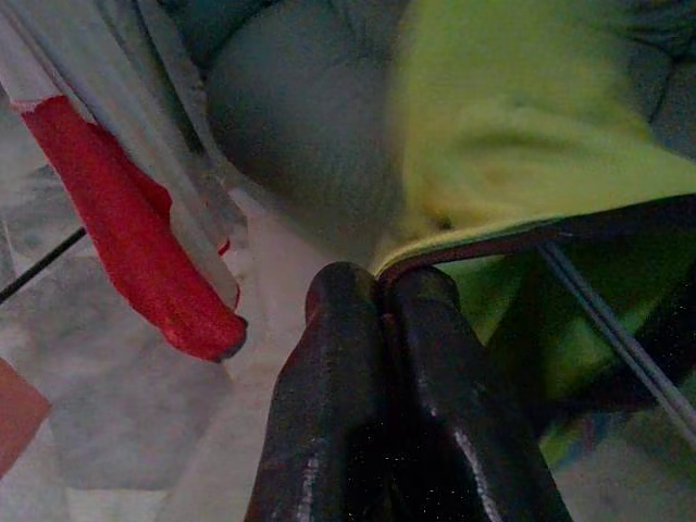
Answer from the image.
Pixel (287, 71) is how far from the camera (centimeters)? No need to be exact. Roughly 55 cm.
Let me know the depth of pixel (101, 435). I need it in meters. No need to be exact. Pixel (101, 435) sits about 0.74 m away.
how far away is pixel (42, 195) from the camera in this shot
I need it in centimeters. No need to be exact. It's about 100 cm away.
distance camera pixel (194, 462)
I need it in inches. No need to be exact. It's 28 in away.
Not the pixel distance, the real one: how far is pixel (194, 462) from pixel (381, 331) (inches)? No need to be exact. Straight line: 30 in.
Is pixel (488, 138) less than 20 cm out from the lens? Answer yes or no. yes
